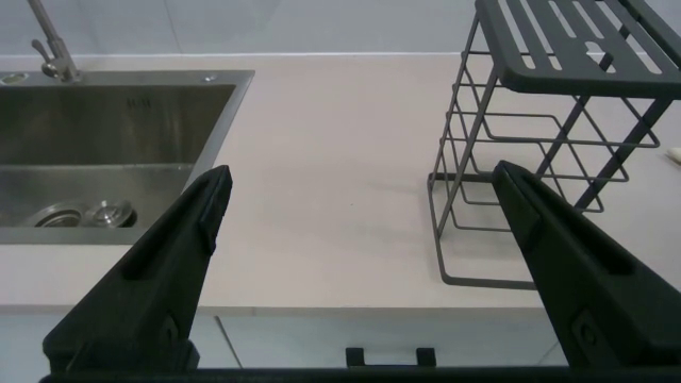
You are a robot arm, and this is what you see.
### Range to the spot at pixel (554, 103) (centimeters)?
It's roughly 57.9 centimeters from the lens.

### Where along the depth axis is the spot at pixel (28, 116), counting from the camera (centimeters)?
Roughly 64.9 centimeters from the viewpoint.

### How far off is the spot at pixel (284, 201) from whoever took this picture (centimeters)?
About 40.6 centimeters from the camera.

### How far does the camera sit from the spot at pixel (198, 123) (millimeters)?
655 millimeters.

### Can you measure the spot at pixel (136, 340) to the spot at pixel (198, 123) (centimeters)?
About 65.3 centimeters, straight-line.

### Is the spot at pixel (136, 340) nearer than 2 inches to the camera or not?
No.

